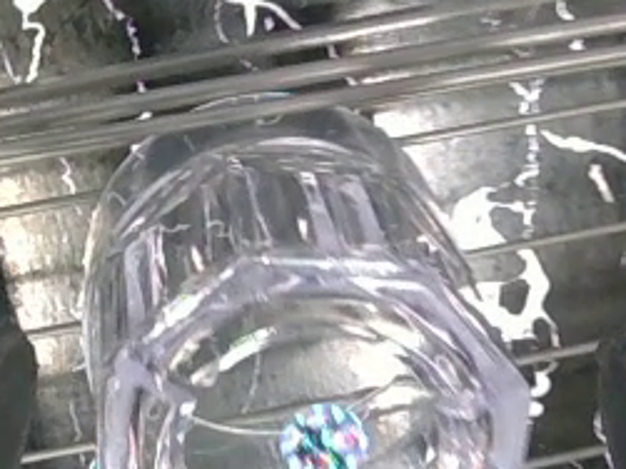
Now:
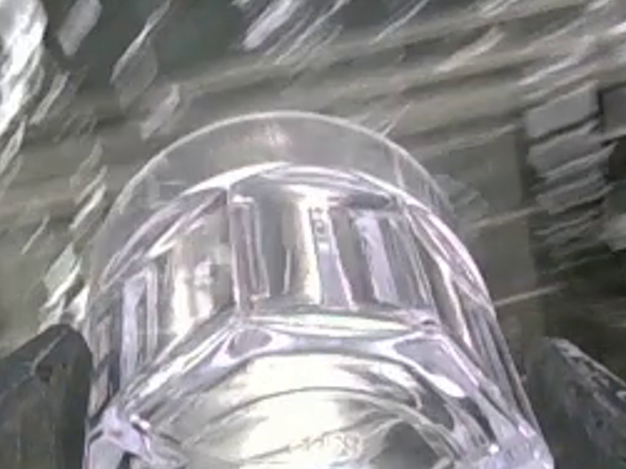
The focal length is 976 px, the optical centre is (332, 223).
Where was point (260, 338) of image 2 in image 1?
moved
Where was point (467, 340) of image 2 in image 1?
moved
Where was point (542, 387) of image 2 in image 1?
on the gripper
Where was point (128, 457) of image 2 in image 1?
moved
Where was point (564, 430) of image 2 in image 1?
on the gripper
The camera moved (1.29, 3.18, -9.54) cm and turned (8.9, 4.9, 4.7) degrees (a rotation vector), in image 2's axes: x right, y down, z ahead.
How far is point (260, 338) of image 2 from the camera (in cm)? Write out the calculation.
In image 1: it moved, so can't triangulate
Estimated depth ≈ 12.6 cm
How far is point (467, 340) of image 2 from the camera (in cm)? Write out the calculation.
In image 1: it moved, so can't triangulate
Estimated depth ≈ 13.8 cm
